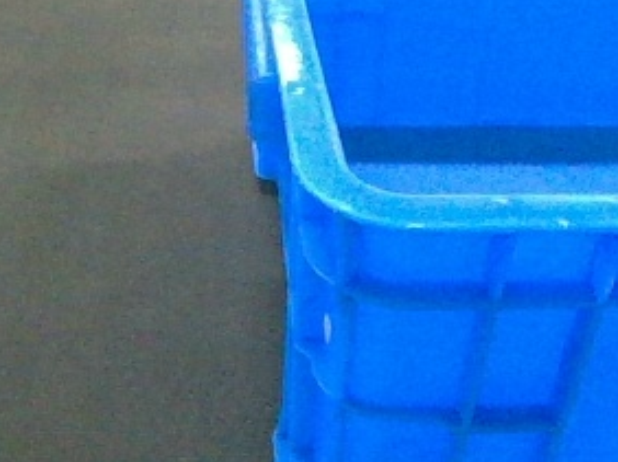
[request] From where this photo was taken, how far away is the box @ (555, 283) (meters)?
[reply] 0.237m
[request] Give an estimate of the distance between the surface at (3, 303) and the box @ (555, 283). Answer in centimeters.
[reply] 28.8cm
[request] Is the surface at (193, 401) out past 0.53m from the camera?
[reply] no
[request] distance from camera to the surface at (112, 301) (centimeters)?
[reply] 43.5cm
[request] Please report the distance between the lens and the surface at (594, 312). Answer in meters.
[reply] 0.242m
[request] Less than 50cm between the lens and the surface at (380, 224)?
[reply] yes
